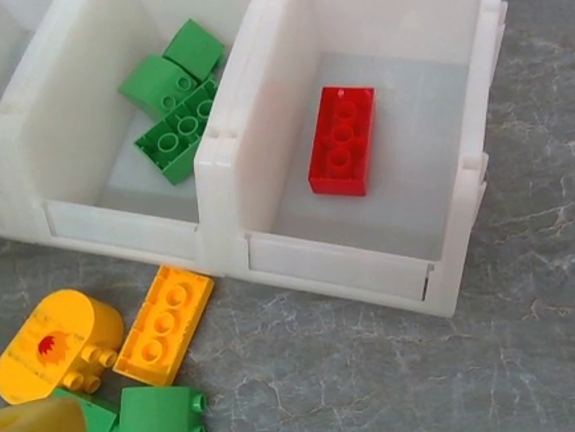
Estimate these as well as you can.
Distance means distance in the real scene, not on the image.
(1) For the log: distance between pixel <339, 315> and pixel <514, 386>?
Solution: I'd say 9.8cm.
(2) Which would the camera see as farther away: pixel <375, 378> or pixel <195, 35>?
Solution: Pixel <195, 35>, it's more distant.
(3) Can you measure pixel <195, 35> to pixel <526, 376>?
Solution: About 28.8cm, straight-line.
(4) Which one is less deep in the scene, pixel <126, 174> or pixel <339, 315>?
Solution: The closer one is pixel <339, 315>.
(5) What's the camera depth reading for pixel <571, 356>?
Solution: Looks like 24.8cm.
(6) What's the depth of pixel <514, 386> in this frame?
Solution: Close to 24.9cm.
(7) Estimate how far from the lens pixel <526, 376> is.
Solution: Pixel <526, 376> sits about 25.0cm away.
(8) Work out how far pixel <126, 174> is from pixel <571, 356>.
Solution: It comes to 28.8cm.
